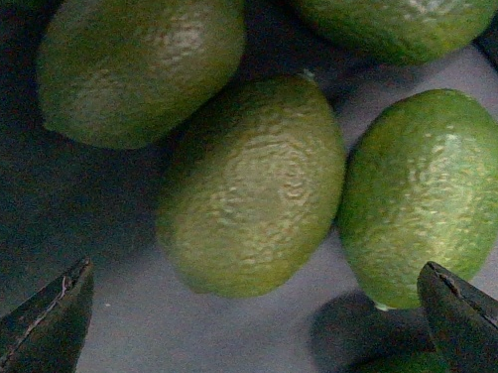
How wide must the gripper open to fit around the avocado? Around 6.5 centimetres, I'd say.
